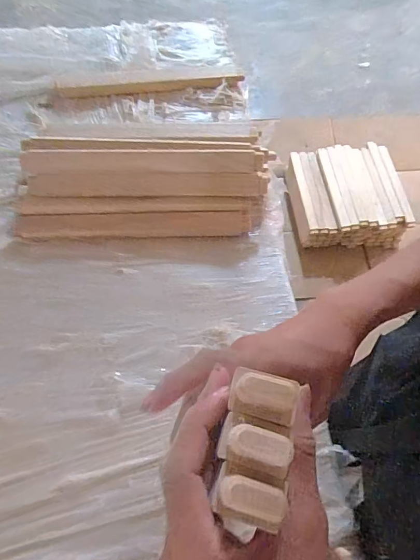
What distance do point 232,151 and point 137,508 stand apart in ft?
1.494

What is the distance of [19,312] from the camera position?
0.494m

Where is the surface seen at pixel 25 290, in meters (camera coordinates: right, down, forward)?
(-0.240, 0.014, 0.505)

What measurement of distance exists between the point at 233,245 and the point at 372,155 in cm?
105.3

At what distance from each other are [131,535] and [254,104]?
6.080ft

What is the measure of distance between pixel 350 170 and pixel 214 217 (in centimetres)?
96.7

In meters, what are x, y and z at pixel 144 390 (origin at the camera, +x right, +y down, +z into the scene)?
(-0.079, 0.134, 0.469)

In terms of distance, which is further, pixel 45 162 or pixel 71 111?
pixel 71 111

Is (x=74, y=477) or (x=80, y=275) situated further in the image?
(x=80, y=275)

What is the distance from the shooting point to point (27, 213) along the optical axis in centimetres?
54.3

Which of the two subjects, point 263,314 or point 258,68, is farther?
point 258,68

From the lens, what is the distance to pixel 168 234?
551 mm

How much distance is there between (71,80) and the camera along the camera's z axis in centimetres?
66.9

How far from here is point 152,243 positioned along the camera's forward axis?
0.546 meters

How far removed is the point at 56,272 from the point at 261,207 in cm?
30.9

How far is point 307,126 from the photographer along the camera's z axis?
1448mm

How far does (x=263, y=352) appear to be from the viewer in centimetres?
23.9

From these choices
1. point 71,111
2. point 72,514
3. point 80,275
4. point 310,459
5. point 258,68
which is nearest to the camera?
point 310,459

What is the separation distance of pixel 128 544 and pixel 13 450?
16.3 centimetres

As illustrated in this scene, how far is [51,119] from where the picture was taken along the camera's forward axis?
624 millimetres

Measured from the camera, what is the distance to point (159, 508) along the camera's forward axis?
1.400 feet

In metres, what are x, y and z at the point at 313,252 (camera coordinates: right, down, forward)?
(0.365, -0.096, 1.370)

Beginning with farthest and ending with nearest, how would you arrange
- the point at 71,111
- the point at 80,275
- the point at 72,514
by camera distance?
the point at 71,111 → the point at 80,275 → the point at 72,514
